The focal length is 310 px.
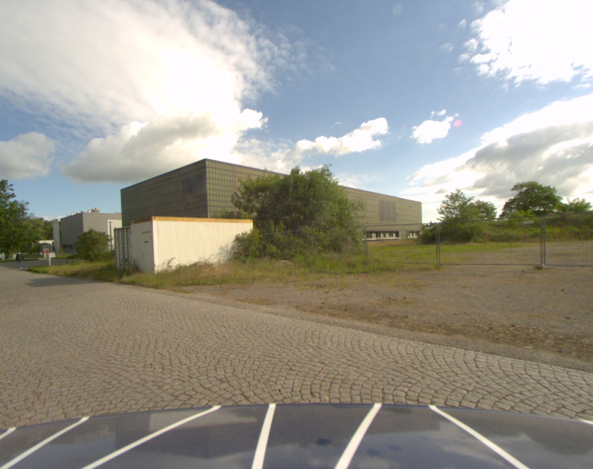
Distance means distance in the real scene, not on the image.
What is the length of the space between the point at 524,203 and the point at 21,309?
9036 cm

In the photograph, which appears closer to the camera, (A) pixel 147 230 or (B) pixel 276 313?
(B) pixel 276 313

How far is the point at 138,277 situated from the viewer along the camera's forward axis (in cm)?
1255

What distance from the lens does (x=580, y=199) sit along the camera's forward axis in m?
63.2

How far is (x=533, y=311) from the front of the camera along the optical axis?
6.69 meters

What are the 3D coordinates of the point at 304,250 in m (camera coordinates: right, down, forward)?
(0.36, 0.97, 18.66)

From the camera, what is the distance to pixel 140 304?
8.32m

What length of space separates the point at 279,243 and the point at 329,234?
21.1ft

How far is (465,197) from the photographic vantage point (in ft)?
164

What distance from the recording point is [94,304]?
855 centimetres

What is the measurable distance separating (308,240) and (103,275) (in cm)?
1205

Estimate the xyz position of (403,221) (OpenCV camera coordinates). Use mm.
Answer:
(24001, -2850, 73738)

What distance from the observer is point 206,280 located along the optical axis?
11.8m

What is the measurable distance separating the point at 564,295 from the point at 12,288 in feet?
64.9

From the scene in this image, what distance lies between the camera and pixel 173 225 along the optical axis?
14313mm

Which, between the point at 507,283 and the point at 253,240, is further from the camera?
the point at 253,240

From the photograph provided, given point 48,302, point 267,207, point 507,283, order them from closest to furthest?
point 48,302 → point 507,283 → point 267,207

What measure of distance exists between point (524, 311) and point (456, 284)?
3830 mm

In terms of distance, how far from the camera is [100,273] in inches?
633

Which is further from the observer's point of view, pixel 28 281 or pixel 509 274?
pixel 28 281

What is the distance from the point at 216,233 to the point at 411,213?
69778 millimetres

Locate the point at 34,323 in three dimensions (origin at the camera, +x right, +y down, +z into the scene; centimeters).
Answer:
(-605, 205, 664)

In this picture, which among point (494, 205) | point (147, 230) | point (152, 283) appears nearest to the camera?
point (152, 283)
